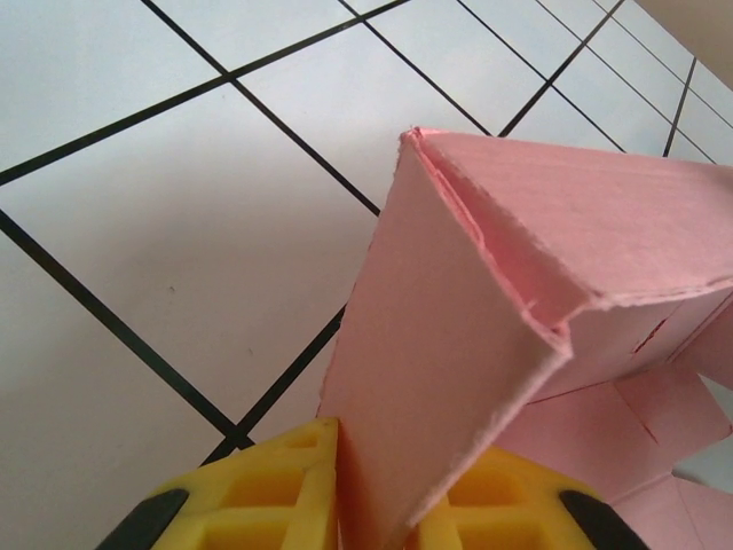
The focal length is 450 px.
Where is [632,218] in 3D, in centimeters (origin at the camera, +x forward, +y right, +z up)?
(7.3, 4.3, 1.0)

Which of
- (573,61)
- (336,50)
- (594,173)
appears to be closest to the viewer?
(594,173)

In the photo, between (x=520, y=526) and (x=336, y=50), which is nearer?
(x=520, y=526)

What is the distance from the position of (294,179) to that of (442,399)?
13.2 cm

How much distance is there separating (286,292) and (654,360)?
0.19 metres

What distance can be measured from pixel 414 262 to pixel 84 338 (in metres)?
0.10

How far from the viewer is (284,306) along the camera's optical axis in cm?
14.9

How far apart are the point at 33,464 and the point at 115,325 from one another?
37 millimetres

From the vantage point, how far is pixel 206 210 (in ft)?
0.50

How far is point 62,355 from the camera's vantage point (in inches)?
4.58

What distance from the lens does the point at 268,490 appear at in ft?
0.24

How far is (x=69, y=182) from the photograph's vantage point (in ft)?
0.45

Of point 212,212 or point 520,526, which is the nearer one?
point 520,526

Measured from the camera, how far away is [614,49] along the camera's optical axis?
0.39m

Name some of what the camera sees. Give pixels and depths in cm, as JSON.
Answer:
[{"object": "paper box", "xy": [458, 311], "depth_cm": 5.9}]

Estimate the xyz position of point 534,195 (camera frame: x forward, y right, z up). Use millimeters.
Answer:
(68, 26, 12)

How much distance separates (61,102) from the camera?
14.9 centimetres

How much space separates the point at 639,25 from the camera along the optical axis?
0.45m
